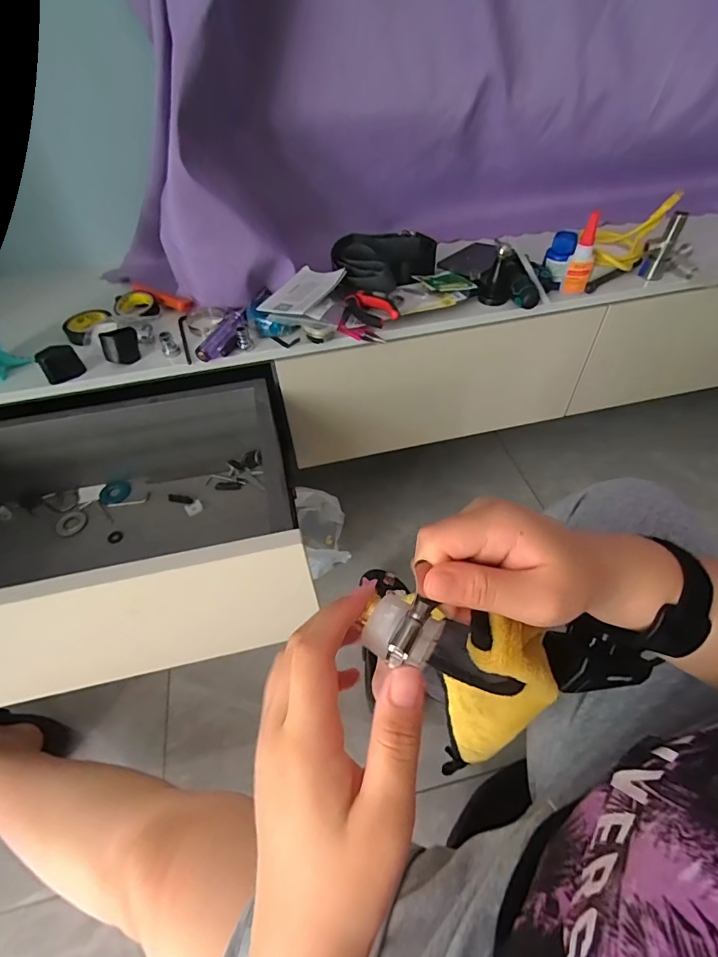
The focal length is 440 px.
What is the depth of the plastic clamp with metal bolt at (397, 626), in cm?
20.2
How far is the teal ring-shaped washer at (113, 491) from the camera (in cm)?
68.3
